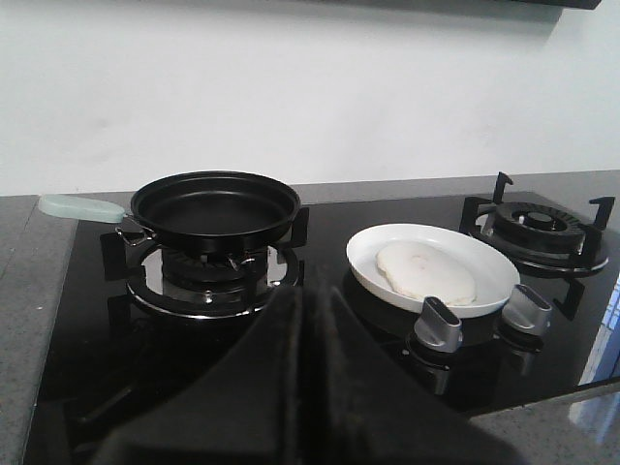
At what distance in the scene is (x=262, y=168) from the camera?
0.78 metres

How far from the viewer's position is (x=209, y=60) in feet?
2.25

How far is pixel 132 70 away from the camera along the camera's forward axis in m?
0.66

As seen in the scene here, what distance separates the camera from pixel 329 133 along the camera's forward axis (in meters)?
0.80

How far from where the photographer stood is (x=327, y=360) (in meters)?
0.08

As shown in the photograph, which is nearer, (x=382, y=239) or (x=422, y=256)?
(x=422, y=256)

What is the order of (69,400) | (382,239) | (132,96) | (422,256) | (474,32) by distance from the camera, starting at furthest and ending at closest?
1. (474,32)
2. (132,96)
3. (382,239)
4. (422,256)
5. (69,400)

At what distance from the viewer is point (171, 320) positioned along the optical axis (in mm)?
432

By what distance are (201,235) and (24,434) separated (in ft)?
0.60

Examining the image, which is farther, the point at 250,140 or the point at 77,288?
the point at 250,140

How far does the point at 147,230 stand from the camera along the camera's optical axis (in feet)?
1.41

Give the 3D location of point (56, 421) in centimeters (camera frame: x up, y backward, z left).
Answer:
(-14.2, -32.2, 17.1)

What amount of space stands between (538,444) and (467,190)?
22.23 inches

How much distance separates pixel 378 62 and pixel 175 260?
1.604 feet

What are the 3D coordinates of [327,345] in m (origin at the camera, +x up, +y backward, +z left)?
(-0.025, -0.088, -0.003)

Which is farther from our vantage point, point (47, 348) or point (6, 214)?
point (6, 214)

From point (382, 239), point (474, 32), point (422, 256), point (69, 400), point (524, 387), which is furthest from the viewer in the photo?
point (474, 32)

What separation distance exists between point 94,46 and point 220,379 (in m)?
0.66

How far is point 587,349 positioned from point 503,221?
0.23 metres

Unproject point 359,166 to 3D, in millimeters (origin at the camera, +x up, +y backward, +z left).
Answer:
(80, -843, -87)

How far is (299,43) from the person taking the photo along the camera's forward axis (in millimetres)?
718

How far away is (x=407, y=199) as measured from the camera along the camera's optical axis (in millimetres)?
777

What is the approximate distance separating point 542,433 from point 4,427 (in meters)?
0.37
